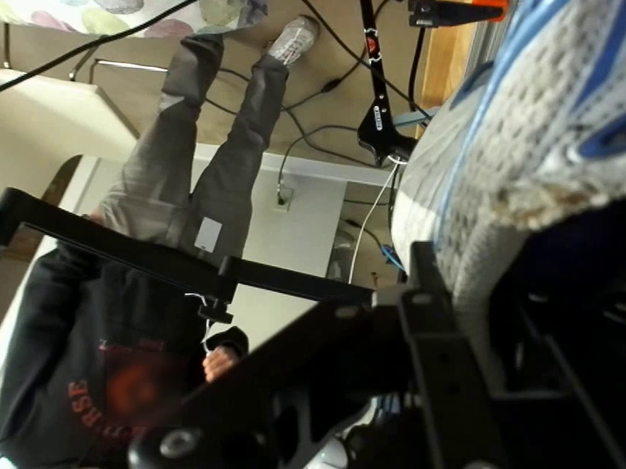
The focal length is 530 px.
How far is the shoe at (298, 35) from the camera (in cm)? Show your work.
Actual span ~ 18.7 cm
Endpoints: (280, 61), (311, 18)
Span in the image = sqrt((311 - 280)**2 + (61 - 18)**2) = 53 px
Depth = focal length * actual span / span in the image = 530 * 18.7 / 53 = 187.0 cm
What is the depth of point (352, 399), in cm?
12.1
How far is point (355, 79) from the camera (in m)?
1.989
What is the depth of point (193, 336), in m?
1.388
